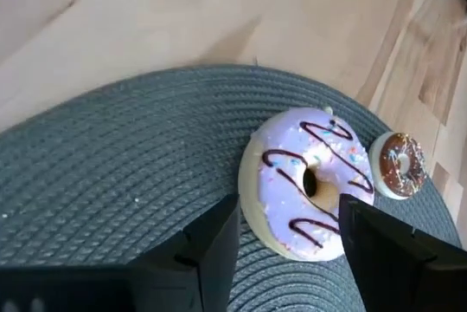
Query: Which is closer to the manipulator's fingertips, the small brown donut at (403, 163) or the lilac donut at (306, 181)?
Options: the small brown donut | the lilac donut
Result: the lilac donut
